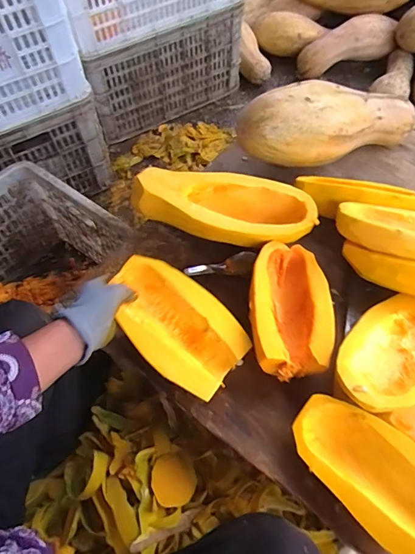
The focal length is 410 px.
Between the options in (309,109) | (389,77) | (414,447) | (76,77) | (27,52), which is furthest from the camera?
(389,77)

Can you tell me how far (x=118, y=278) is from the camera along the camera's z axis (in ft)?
1.896

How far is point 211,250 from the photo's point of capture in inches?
27.73

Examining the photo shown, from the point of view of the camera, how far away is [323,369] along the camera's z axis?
1.743ft

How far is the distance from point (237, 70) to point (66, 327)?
1.211 metres

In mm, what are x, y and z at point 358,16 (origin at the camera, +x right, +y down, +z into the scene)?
(528, -915, 1439)

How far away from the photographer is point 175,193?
663 mm

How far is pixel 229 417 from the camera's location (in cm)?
55.4

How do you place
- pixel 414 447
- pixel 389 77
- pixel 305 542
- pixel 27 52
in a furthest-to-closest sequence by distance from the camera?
1. pixel 389 77
2. pixel 27 52
3. pixel 414 447
4. pixel 305 542

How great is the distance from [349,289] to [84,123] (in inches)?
30.67

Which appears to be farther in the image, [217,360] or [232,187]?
[232,187]

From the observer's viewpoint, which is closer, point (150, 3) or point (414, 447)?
point (414, 447)

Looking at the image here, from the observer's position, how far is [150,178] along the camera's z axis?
691mm

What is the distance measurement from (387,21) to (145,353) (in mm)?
1468

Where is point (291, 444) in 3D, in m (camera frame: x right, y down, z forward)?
(0.109, 0.216, 0.528)

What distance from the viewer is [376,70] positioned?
58.15 inches

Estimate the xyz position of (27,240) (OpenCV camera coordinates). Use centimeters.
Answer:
(-44.7, -9.1, 101.9)

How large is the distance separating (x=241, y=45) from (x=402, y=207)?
3.159 feet

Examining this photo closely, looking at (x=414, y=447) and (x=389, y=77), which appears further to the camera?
(x=389, y=77)

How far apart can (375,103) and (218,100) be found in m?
0.805

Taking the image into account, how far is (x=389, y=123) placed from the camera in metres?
0.752

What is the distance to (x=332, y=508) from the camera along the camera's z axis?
48.7cm

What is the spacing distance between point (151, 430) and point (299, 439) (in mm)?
259
